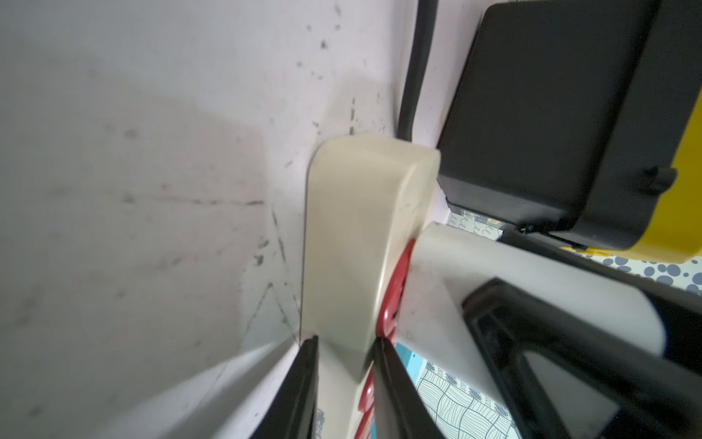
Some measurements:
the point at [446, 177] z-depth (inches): 8.5
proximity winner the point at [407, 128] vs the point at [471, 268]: point at [471, 268]
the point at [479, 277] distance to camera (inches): 2.9
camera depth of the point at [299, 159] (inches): 2.7
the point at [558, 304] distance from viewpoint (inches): 2.5
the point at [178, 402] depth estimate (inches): 2.3
